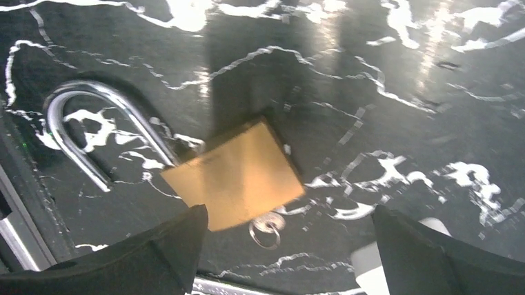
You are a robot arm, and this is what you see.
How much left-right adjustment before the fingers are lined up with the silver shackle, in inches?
4.2 to the left

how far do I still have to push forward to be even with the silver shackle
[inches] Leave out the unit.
1.8

